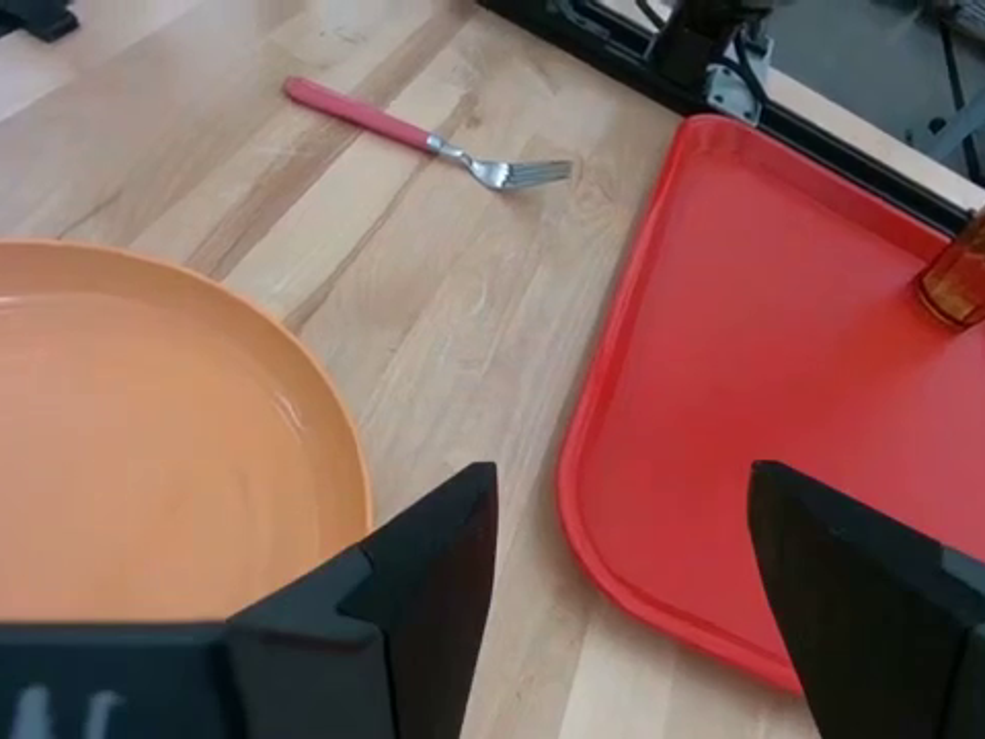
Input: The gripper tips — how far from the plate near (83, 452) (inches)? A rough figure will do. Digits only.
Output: 10
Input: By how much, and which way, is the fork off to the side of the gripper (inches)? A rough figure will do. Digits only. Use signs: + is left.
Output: 4
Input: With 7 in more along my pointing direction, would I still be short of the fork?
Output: yep
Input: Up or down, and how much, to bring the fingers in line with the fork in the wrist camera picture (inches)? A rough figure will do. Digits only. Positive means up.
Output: 2
